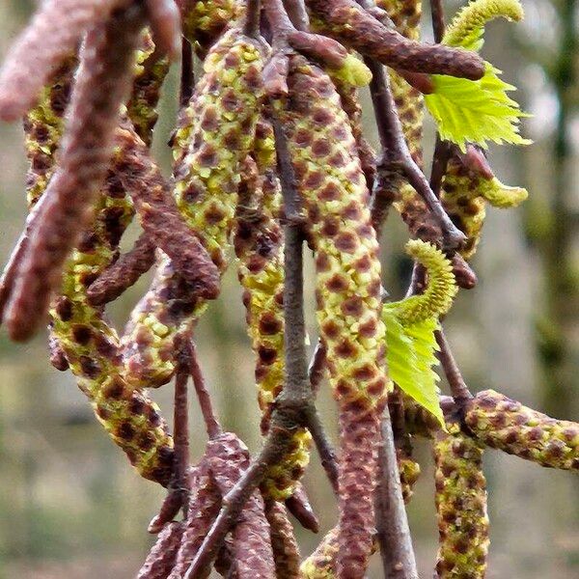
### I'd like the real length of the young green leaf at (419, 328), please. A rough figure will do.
19 millimetres.

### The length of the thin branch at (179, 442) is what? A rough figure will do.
24 millimetres.

